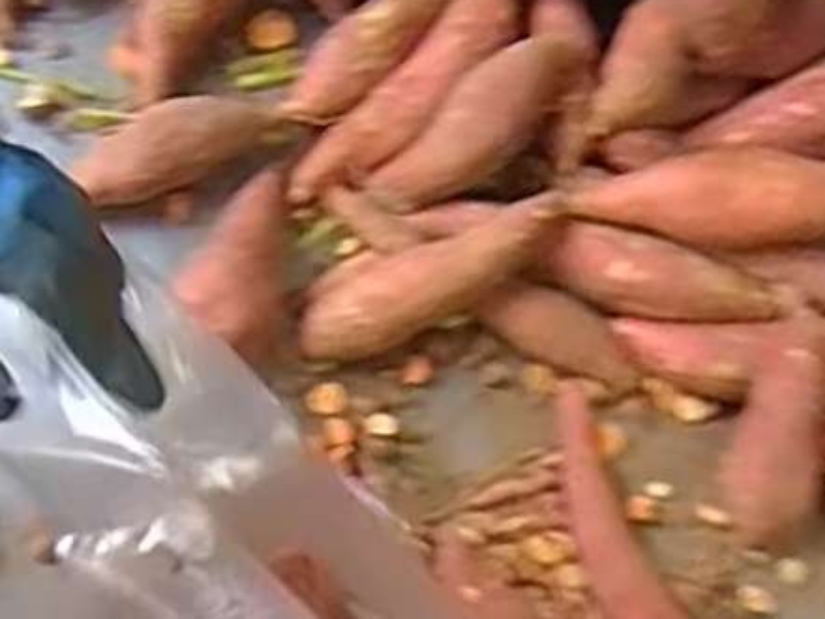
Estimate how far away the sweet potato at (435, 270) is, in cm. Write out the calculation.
Opposite edges: (301, 325), (556, 232)
Physical size ≈ 12.7 cm
Size in the image = √((556 - 301)² + (325 - 232)²) = 271 px
Focal length ≈ 1210 px
Depth = focal length · physical size / size in the image = 1210 · 12.7 / 271 = 56.7 cm
